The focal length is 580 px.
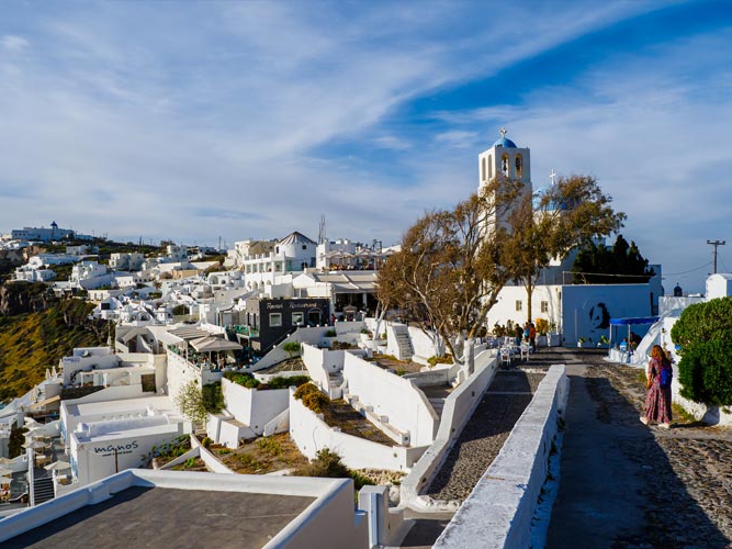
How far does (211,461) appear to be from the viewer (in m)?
21.3

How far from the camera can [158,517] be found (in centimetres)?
470

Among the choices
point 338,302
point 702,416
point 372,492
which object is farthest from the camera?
point 338,302

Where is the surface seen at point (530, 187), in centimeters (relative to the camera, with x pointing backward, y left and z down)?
(-3286, -932, -494)

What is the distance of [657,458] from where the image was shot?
7.17 metres

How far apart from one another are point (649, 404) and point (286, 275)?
42966 mm

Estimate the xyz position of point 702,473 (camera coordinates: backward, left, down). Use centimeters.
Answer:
(-643, -374, 221)

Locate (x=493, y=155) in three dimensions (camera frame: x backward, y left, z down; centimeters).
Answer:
(-3350, -735, -687)

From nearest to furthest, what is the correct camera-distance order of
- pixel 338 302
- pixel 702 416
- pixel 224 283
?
pixel 702 416 < pixel 338 302 < pixel 224 283

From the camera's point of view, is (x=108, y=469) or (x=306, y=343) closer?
(x=108, y=469)

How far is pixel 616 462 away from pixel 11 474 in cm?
2584

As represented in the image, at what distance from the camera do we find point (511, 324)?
29625 mm

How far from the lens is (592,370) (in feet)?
57.1

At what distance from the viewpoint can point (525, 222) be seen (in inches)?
953

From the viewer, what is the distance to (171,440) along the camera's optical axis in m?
25.4

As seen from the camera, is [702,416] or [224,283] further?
[224,283]

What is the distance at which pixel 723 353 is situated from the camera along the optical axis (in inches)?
364

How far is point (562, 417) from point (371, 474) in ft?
19.1

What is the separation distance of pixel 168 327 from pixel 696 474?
4194cm

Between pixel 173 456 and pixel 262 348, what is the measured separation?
9063 millimetres

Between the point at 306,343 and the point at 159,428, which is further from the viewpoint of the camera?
the point at 306,343

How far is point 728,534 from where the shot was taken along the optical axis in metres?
4.78

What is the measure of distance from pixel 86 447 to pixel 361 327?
14873 mm
